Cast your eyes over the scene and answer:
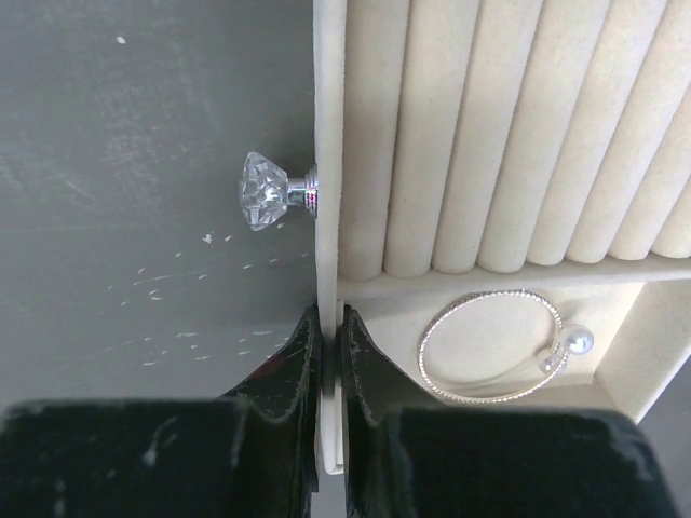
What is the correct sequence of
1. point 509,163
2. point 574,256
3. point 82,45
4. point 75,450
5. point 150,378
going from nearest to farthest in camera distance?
point 75,450 → point 82,45 → point 509,163 → point 574,256 → point 150,378

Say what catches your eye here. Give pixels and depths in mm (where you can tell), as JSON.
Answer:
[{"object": "tray", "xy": [329, 130], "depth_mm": 96}, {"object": "silver hoop", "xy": [491, 348]}]

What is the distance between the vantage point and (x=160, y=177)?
0.115m

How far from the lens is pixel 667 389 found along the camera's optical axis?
22.5 cm

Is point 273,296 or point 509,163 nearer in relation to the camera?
point 509,163

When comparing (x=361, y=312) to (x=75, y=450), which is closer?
(x=75, y=450)

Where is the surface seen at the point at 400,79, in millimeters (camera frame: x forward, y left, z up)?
(102, -13, 44)

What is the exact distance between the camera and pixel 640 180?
0.125 m

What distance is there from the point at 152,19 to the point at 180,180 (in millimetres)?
39

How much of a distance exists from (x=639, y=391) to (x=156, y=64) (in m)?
0.215

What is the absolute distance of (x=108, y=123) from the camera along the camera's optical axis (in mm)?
105

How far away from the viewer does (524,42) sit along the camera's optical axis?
9.9 cm

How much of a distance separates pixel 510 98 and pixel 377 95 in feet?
0.111

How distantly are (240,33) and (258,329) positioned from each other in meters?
0.095

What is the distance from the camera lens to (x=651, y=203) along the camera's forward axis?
12.9 cm

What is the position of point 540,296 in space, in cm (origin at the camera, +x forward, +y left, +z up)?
(15.8, -7.3, -1.3)

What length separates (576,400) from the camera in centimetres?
19.5

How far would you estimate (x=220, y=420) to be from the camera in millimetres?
33
